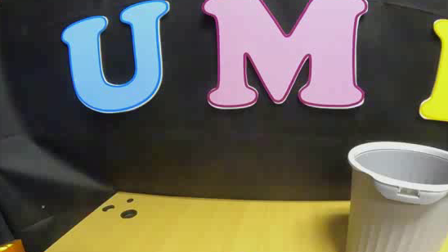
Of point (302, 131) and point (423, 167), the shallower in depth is point (423, 167).
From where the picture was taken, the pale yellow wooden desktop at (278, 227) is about 59.6 centimetres away.
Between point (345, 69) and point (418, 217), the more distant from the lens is point (345, 69).
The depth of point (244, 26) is 56.5 centimetres.
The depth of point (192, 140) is 70.2 centimetres.
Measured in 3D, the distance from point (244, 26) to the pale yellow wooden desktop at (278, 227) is 55.4 centimetres.
